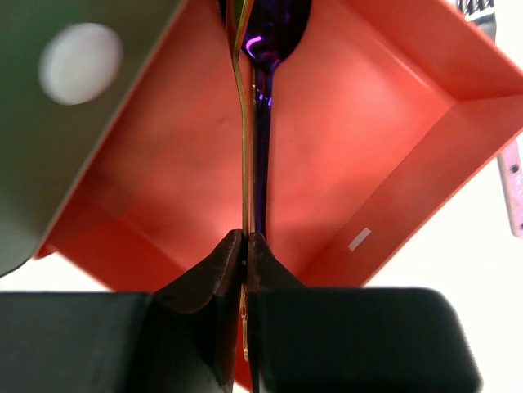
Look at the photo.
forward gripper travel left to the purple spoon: 8.6cm
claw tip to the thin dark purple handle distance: 8.3cm
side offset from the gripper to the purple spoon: 1.4cm to the right
